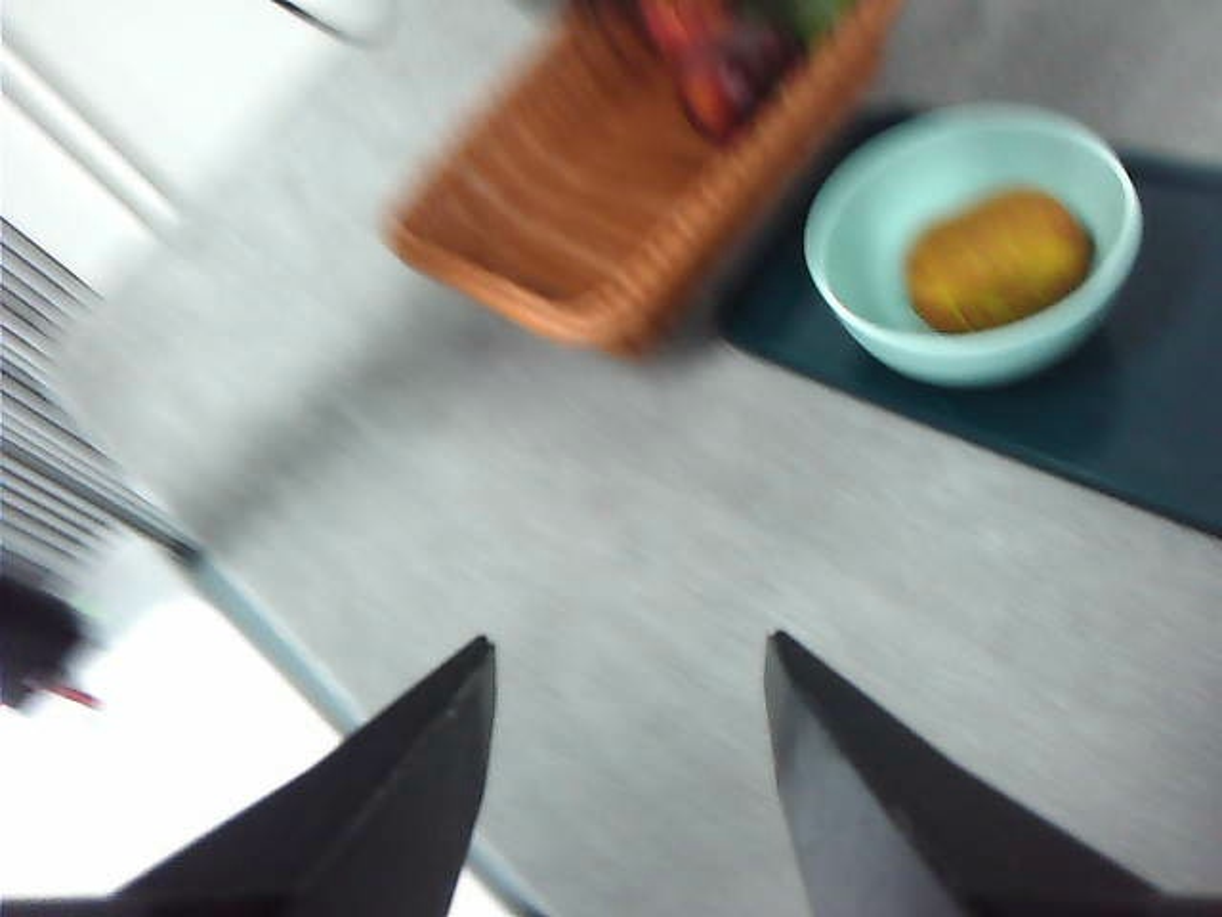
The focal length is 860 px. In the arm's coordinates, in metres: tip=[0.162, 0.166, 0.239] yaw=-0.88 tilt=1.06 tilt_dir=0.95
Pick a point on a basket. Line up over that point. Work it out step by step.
Basket: at (579, 211)
Where the gripper would land: (891, 906)
Offset right in the picture ~ -0.112 m
Offset up in the picture ~ 0.370 m
Picture right, in the arm's axes = (cos(yaw), sin(yaw)) = (cos(-0.88), sin(-0.88)) = (0.637, -0.771)
Picture up, in the arm's axes = (-sin(yaw), cos(yaw)) = (0.771, 0.637)
Move = offset right * picture right + offset up * picture up = -0.112 * (0.637, -0.771) + 0.370 * (0.771, 0.637) = (0.214, 0.322) m
Goal = tip + move = (0.162, 0.166) + (0.214, 0.322) = (0.376, 0.488) m
Length of the move = sqrt(0.214**2 + 0.322**2) = 0.387 m
Lined up before the move (within 0.02 m)? 0.387 >= 0.02, so no
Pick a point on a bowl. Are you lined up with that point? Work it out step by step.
Bowl: at (944, 161)
Where the gripper would land: (891, 906)
Offset right in the picture ~ 0.081 m
Offset up in the picture ~ 0.280 m
Picture right, in the arm's axes = (cos(yaw), sin(yaw)) = (cos(-0.88), sin(-0.88)) = (0.637, -0.771)
Picture up, in the arm's axes = (-sin(yaw), cos(yaw)) = (0.771, 0.637)
Move = offset right * picture right + offset up * picture up = 0.081 * (0.637, -0.771) + 0.280 * (0.771, 0.637) = (0.267, 0.116) m
Goal = tip + move = (0.162, 0.166) + (0.267, 0.116) = (0.429, 0.282) m
Length of the move = sqrt(0.267**2 + 0.116**2) = 0.291 m
Lined up (within 0.02 m)? 0.291 >= 0.02, so no
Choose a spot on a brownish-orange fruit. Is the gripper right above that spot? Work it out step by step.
Brownish-orange fruit: at (990, 266)
Where the gripper would land: (891, 906)
Offset right in the picture ~ 0.085 m
Offset up in the picture ~ 0.214 m
Picture right, in the arm's axes = (cos(yaw), sin(yaw)) = (cos(-0.88), sin(-0.88)) = (0.637, -0.771)
Picture up, in the arm's axes = (-sin(yaw), cos(yaw)) = (0.771, 0.637)
Move = offset right * picture right + offset up * picture up = 0.085 * (0.637, -0.771) + 0.214 * (0.771, 0.637) = (0.219, 0.071) m
Goal = tip + move = (0.162, 0.166) + (0.219, 0.071) = (0.381, 0.237) m
Length of the move = sqrt(0.219**2 + 0.071**2) = 0.230 m
Lined up (within 0.02 m)? 0.230 >= 0.02, so no
